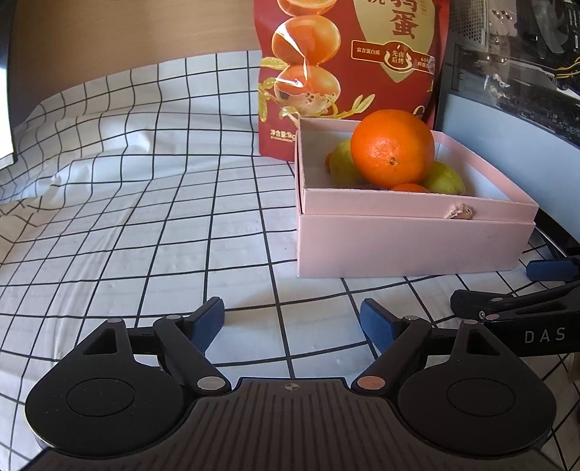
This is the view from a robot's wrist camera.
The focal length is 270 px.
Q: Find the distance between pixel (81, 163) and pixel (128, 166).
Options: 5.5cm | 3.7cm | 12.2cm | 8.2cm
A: 8.2cm
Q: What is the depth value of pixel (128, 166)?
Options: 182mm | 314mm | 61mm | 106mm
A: 314mm
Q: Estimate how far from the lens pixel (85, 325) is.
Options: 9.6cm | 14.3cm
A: 14.3cm
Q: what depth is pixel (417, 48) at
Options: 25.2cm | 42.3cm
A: 25.2cm
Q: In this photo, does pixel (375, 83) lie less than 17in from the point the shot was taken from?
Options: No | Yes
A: Yes
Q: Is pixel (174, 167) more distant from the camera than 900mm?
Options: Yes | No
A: No
